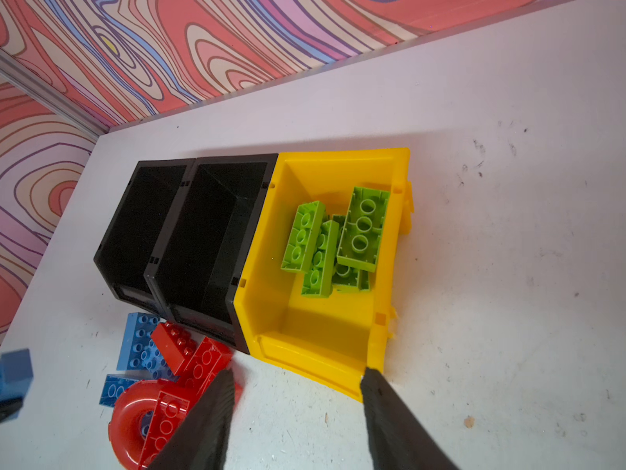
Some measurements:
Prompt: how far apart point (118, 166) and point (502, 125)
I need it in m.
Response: The distance is about 0.675 m.

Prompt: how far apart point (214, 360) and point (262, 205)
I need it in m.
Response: The distance is about 0.166 m.

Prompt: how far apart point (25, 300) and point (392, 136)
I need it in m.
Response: The distance is about 0.734 m.

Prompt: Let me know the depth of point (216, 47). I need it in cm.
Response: It's 43.5 cm away.

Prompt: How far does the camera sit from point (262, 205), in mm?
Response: Close to 255 mm.

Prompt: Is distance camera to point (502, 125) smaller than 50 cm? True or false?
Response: true

